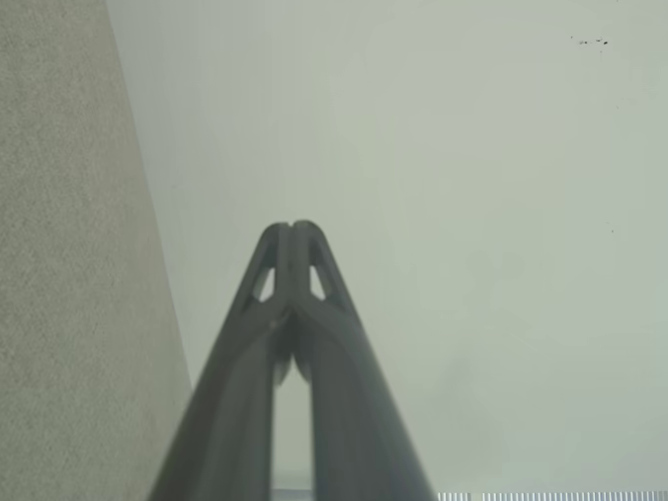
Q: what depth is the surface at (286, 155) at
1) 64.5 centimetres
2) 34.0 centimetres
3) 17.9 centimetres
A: 1)
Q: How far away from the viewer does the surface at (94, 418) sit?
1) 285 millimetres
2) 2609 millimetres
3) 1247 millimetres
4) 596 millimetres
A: 1)
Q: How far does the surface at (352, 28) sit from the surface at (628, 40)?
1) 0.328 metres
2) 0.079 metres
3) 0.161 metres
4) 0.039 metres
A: 1)
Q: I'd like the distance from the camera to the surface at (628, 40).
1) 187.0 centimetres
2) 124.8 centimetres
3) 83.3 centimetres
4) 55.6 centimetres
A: 4)
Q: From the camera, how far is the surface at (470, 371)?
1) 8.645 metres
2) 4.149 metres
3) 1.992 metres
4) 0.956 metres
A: 4)
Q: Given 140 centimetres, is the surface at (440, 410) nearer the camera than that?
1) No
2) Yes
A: 2)
